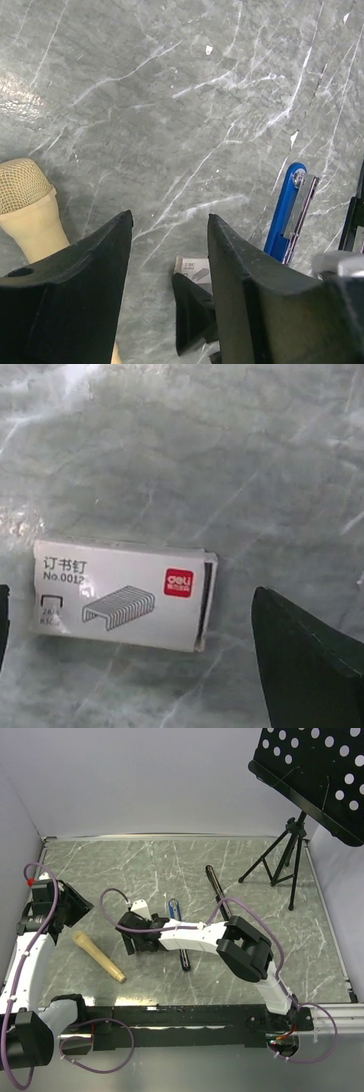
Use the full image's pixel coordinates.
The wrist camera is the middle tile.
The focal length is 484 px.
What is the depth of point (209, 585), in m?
0.15
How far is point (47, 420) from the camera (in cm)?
15.6
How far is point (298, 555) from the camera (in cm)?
16.2
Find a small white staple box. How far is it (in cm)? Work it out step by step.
Location: (121, 597)
Edges: (34, 584), (210, 602)
Apparent size = √((210 − 34)² + (602 − 584)²) = 177 px
True size ≈ 5.6 cm
Depth = focal length × true size ÷ apparent size = 484 × 5.6 ÷ 177 = 15.3 cm
